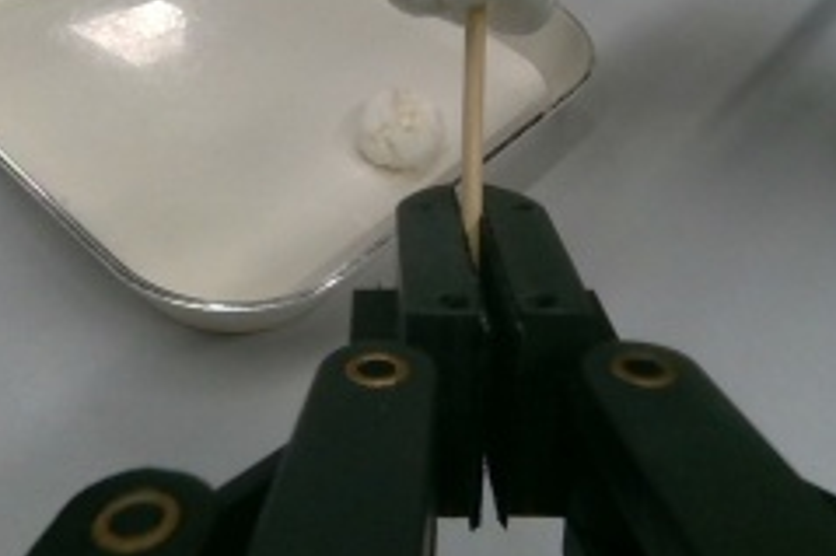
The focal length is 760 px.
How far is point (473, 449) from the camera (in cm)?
8.0
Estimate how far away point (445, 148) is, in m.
0.198
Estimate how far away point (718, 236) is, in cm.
19.7
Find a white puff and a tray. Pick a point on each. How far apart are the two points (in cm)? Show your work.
White puff: pixel (404, 131), depth ≈ 19.0 cm
Tray: pixel (152, 33), depth ≈ 21.3 cm
Gap in the image plane ≈ 7.6 cm
Depth gap = 21.3 − 19.0 = 2.3 cm
Distance = √(gap in the image plane² + depth gap²) = √(7.6² + 2.3²) = 7.9 cm
